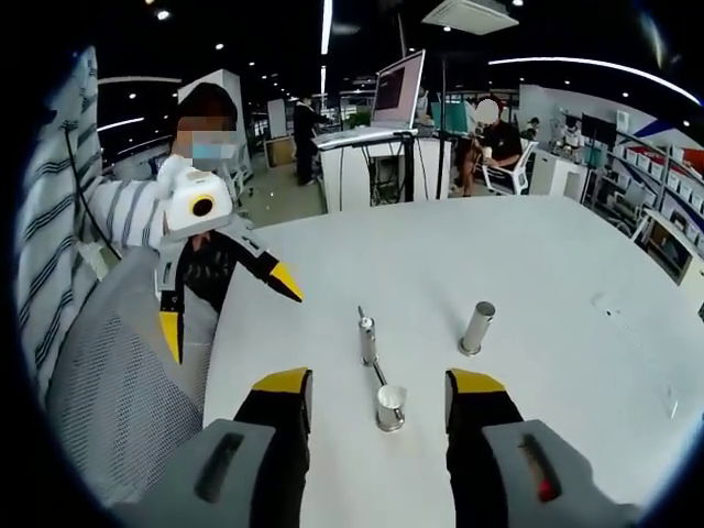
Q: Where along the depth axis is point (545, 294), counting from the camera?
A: Around 28.0 cm.
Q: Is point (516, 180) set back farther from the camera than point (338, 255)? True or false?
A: True.
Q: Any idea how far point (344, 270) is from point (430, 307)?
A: Around 14.3 cm.
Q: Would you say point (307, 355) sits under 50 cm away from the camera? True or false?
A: True.
